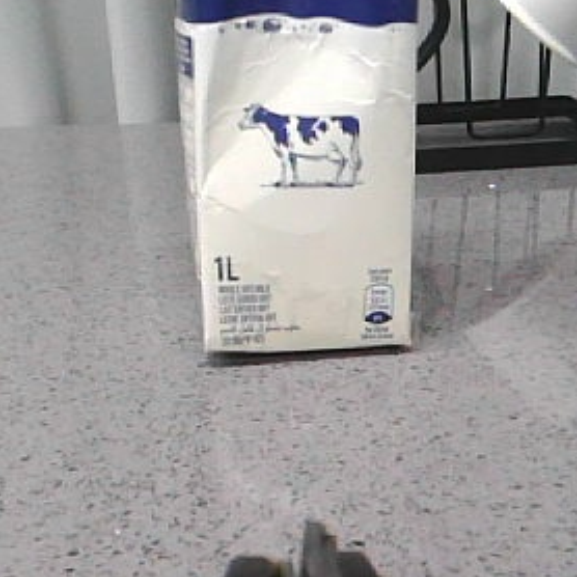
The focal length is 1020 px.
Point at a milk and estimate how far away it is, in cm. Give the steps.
Position in the image: (295, 21)
Edge pixels: (185, 143), (414, 143)
Span in pixels = 414 - 185 = 229 px
True span ≈ 7.3 cm
Depth = focal length × true span / span in pixels = 1020 × 7.3 / 229 = 32.5 cm
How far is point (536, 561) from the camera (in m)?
0.248
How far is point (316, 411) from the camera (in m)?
0.324
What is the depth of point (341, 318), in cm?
35.1
